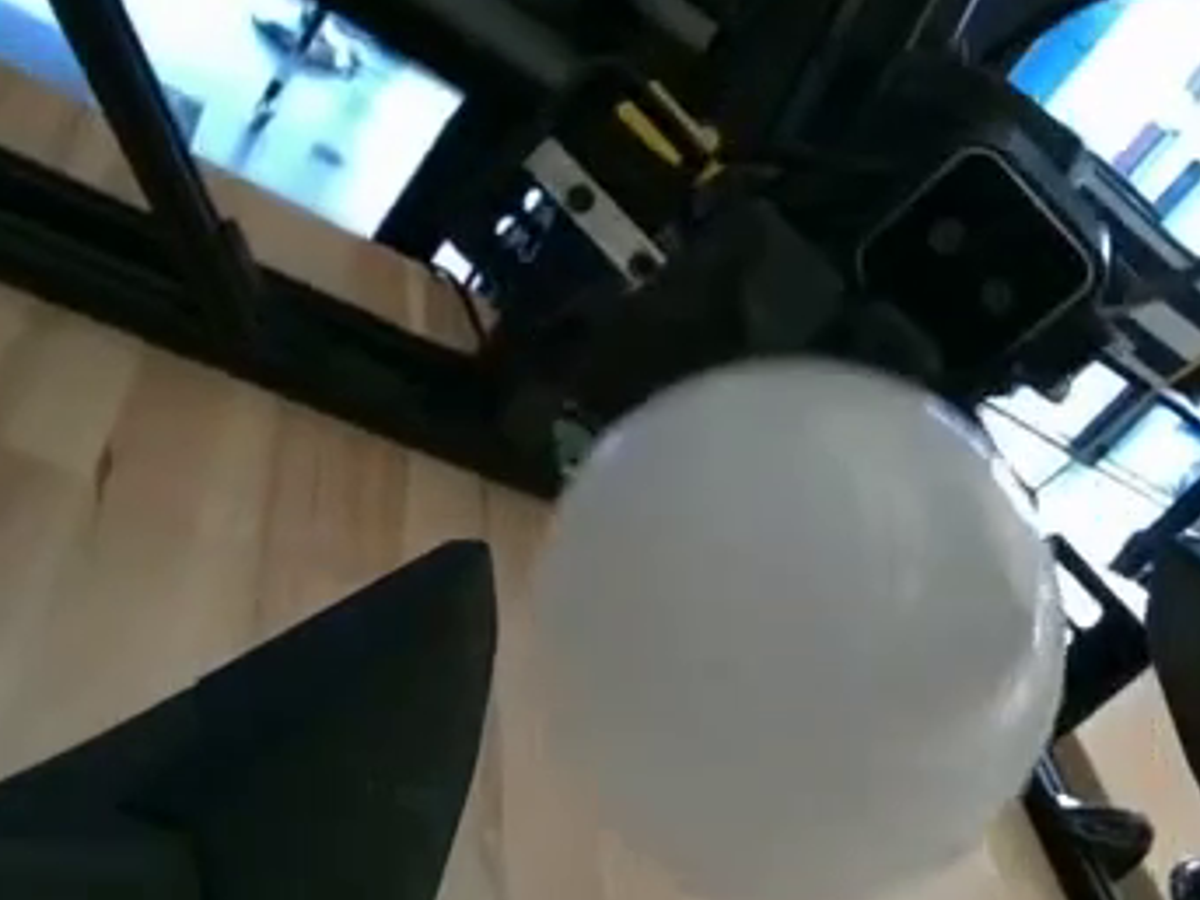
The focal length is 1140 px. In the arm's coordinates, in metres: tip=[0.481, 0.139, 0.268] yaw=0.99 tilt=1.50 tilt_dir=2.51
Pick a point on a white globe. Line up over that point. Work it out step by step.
White globe: at (802, 618)
Spot straight below the gripper: (833, 587)
Error right in the picture ≈ -0.002 m
Error up in the picture ≈ -0.004 m
Picture right, in the arm's axes = (cos(yaw), sin(yaw)) = (cos(0.99), sin(0.99)) = (0.549, 0.836)
Picture up, in the arm's axes = (-sin(yaw), cos(yaw)) = (-0.836, 0.549)
Move = error right × picture right + error up × picture up = -0.002 × (0.549, 0.836) + (-0.004) × (-0.836, 0.549) = (0.002, -0.004) m
Target = tip + move = (0.481, 0.139) + (0.002, -0.004) = (0.483, 0.135) m
Distance to move = √(0.002² + (-0.004)²) = 0.004 m
Lined up before the move (within 0.02 m)? 0.004 < 0.02, so yes
